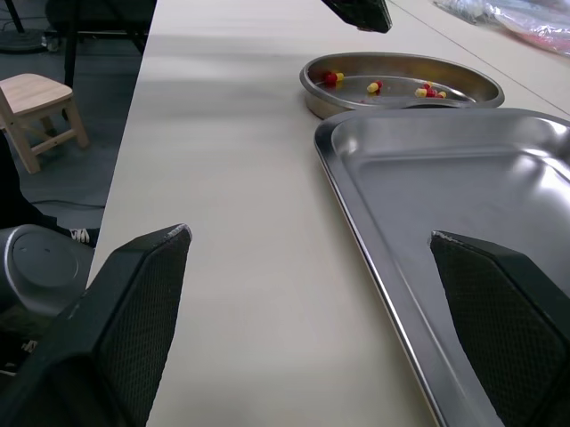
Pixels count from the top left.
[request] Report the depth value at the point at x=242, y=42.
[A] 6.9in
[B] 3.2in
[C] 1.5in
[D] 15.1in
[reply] [D]
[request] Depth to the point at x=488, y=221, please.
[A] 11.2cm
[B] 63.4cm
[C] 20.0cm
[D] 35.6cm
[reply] [C]
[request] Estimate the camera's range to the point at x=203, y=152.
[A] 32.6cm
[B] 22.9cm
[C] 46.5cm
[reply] [B]
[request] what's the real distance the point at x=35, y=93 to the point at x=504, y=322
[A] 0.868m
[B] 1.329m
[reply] [B]
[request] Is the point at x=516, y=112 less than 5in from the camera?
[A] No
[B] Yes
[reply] [A]
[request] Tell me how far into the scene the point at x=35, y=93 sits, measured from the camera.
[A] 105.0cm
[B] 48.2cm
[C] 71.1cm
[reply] [A]
